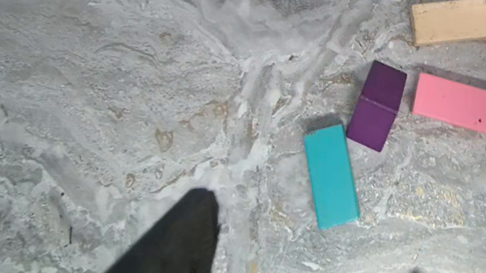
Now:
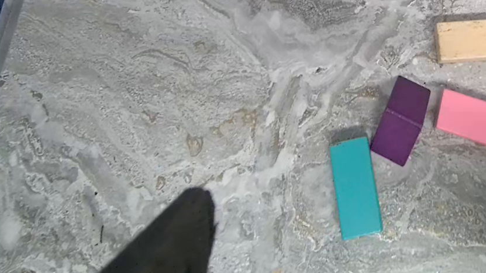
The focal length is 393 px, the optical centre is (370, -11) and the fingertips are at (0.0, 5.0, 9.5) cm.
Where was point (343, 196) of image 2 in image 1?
[320, 185]
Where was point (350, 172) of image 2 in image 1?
[325, 160]
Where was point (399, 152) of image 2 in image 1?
[375, 138]
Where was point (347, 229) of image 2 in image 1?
[324, 217]
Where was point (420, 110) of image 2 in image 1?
[396, 95]
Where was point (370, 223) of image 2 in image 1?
[347, 211]
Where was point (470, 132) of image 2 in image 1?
[447, 115]
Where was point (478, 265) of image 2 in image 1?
[456, 246]
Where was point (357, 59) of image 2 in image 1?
[330, 45]
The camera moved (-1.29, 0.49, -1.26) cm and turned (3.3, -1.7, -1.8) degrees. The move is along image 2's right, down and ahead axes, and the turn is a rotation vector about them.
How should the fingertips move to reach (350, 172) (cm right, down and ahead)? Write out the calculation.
Match in image 1: (325, 160)
Lens distortion: small
Corrected for the turn = (325, 160) rotated by (-3.3, 1.7, 1.8) degrees = (330, 186)
Shift in x = 330 - 350 = -20 px
Pixels from centre = 330 - 370 = -40 px
Depth = (focal length * move right - pixels from centre * move ahead) / shift = (393 * (-1.29) - (-40) * (-1.26)) / (-20) = (-506.97 - 50.4) / (-20) = -557.37 / (-20) = 27.9 cm
Right of the camera ~ -1.5 cm
Down from the camera ~ 12.1 cm
Offset = (right, down, depth) - fingertips = (-1.5, 12.1, 27.9) - (0.0, 5.0, 9.5) = (-1.5, 7.1, 18.4) cm
If I closed now, would that point be between the fingertips? no
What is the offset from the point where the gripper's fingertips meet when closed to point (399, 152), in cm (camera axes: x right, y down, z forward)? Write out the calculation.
Match in image 1: (375, 138)
Lens distortion: small
Corrected for the turn = (375, 138) rotated by (-3.3, 1.7, 1.8) degrees = (382, 165)
Shift in x = 382 - 399 = -17 px
Pixels from centre = 382 - 370 = 12 px
Depth = (focal length * move right - pixels from centre * move ahead) / shift = (393 * (-1.29) - 12 * (-1.26)) / (-17) = (-506.97 - (-15.12)) / (-17) = -491.85 / (-17) = 28.9 cm
Right of the camera ~ 2.1 cm
Down from the camera ~ 11.2 cm
Offset = (right, down, depth) - fingertips = (2.1, 11.2, 28.9) - (0.0, 5.0, 9.5) = (2.1, 6.2, 19.4) cm
If I closed now, would that point be between the fingertips? no
